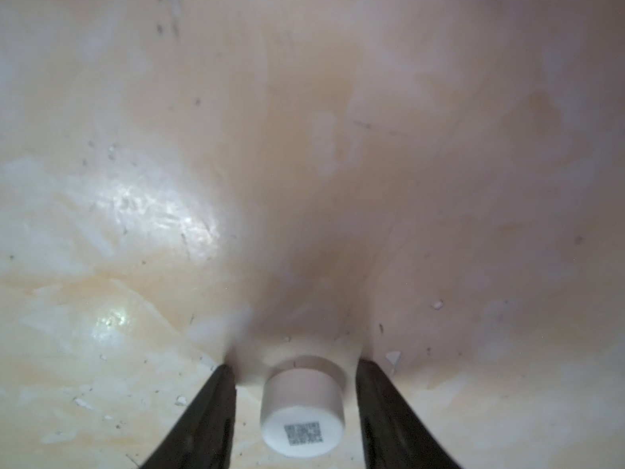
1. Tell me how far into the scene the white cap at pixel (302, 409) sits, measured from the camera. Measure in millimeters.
approximately 85 millimeters
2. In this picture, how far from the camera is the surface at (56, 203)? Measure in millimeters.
approximately 65 millimeters
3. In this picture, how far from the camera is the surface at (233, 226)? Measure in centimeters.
approximately 7 centimeters
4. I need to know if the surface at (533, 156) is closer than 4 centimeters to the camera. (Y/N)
N
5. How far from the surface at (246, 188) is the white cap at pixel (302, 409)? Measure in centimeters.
approximately 7 centimeters
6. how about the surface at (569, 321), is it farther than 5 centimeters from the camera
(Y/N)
Y
